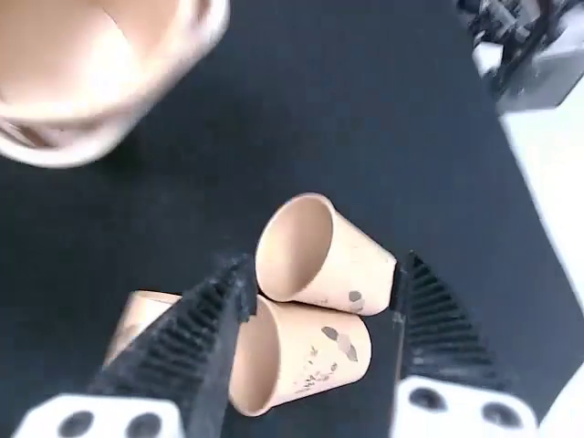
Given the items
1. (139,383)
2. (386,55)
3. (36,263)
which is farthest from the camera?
(386,55)

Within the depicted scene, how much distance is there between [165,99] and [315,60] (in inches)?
5.17

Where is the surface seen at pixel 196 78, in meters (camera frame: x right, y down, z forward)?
(-0.066, -0.099, 0.303)

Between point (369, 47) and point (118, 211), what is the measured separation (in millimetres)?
256

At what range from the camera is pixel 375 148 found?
15.25 inches

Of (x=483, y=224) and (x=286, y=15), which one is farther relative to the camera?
(x=483, y=224)

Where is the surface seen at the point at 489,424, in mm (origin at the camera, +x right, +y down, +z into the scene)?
(35, 37, 72)

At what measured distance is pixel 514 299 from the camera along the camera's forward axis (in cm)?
50.1

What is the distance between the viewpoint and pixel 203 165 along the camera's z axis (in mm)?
309

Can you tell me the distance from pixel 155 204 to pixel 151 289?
6.0cm

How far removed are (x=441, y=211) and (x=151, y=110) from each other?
30.3 cm

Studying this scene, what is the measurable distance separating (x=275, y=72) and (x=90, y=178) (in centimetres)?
16.0

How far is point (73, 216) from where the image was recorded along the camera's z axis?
0.269 metres

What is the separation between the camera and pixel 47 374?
0.267m

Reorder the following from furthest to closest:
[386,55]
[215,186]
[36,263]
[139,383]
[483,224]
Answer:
1. [483,224]
2. [386,55]
3. [215,186]
4. [36,263]
5. [139,383]

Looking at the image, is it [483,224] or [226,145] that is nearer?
[226,145]

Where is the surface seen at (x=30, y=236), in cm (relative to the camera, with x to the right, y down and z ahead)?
(-15.8, 1.4, 25.7)

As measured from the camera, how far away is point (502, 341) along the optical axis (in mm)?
497

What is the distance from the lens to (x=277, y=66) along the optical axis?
0.333m

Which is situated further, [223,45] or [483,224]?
[483,224]

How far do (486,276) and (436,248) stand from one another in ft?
0.292

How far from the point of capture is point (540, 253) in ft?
1.715

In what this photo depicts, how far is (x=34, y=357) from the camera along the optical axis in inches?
10.34
